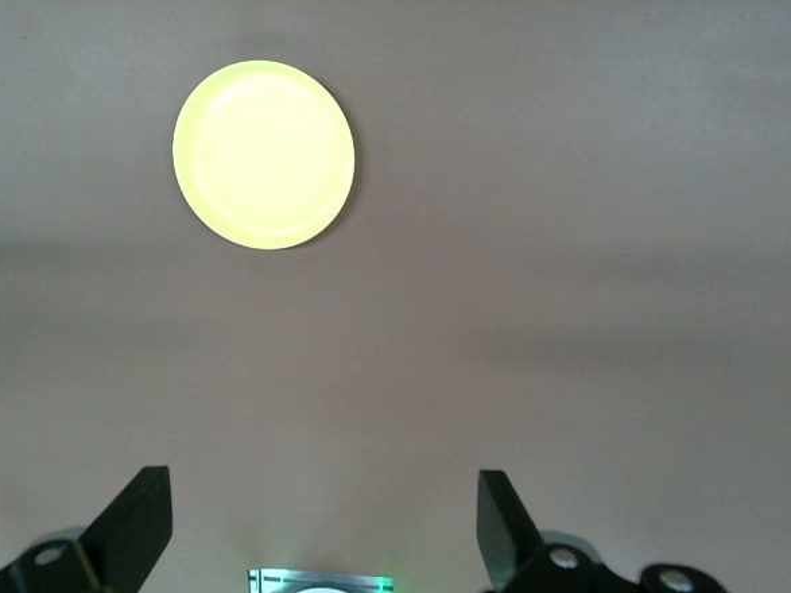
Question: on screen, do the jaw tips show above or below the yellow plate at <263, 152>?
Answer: Below

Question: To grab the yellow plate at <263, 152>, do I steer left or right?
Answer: Left

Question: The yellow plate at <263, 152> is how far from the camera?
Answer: ~21.1 in

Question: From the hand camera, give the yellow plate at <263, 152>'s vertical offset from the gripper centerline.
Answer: Up by 6.3 in

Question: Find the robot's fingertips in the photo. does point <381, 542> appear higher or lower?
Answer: Lower

